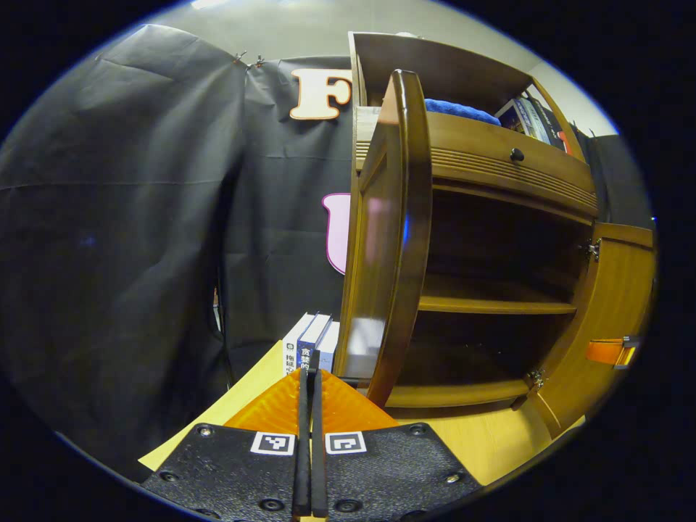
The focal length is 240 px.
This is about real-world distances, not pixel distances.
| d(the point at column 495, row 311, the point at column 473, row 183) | 254 mm |
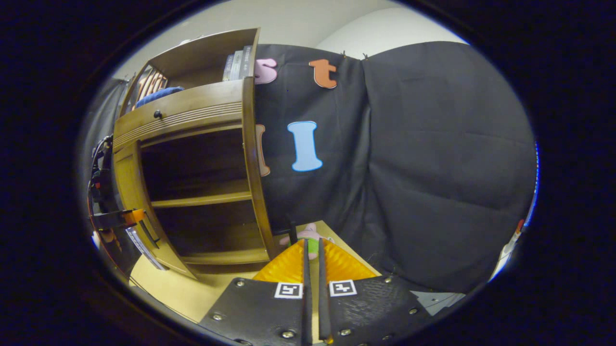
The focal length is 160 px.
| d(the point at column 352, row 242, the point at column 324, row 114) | 1066 mm |
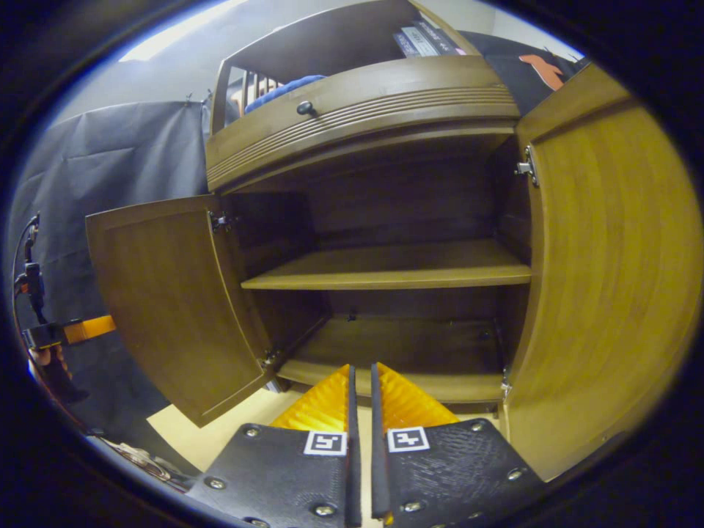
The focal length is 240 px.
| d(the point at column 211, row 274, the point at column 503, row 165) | 511 mm |
